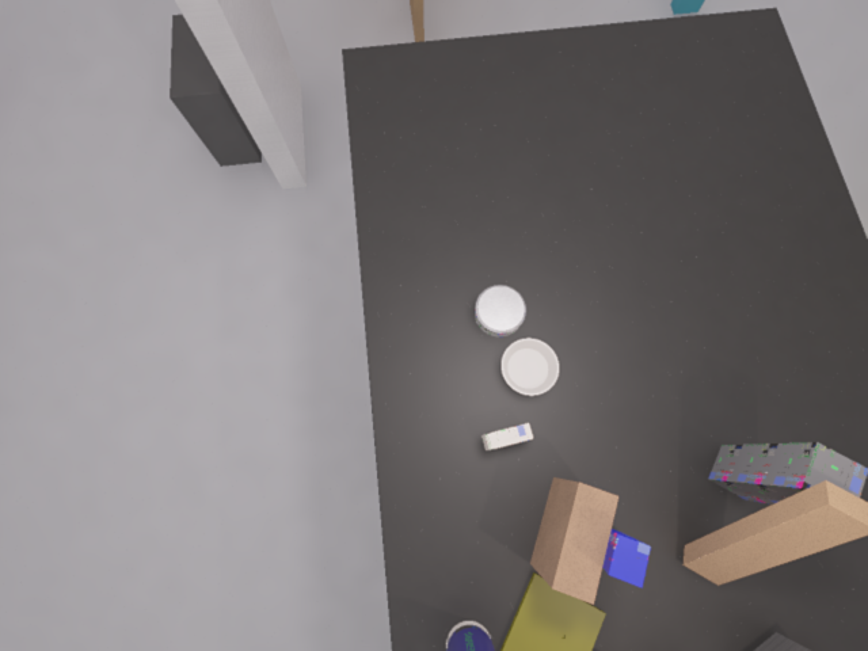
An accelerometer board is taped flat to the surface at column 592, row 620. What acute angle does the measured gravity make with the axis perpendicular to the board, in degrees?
0 degrees

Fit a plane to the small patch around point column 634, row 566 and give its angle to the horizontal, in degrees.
12 degrees

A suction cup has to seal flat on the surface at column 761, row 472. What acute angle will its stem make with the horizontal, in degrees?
0 degrees

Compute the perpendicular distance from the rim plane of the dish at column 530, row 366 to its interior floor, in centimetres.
2 centimeters

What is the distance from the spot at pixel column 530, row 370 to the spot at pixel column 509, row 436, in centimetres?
13 centimeters

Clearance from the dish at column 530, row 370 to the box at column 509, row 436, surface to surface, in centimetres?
5 centimeters

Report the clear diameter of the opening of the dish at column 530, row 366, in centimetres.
9 centimeters

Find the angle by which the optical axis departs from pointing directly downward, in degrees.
15 degrees

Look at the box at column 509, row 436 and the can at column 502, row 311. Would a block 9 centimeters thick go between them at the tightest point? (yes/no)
yes

